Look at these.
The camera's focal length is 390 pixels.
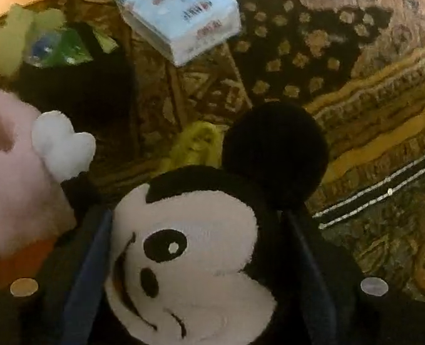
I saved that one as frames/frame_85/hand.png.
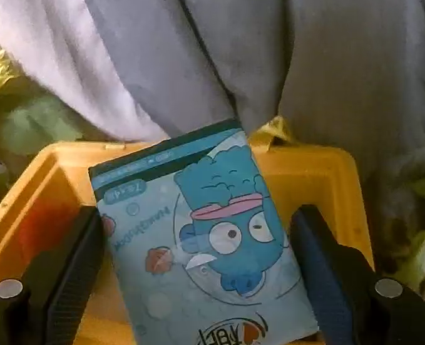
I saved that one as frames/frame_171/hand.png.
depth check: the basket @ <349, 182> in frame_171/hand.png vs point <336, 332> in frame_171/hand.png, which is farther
The basket @ <349, 182> in frame_171/hand.png.
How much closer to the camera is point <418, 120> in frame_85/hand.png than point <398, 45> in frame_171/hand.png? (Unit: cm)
7.6 cm.
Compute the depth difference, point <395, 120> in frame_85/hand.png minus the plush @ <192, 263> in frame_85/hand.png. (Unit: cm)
Roughly 8.8 cm.
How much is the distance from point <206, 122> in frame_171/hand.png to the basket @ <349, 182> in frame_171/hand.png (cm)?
Roughly 15.3 cm.
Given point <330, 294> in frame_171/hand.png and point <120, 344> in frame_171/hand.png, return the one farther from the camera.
Point <120, 344> in frame_171/hand.png.
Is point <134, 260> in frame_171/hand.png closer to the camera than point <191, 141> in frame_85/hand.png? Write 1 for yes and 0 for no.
1
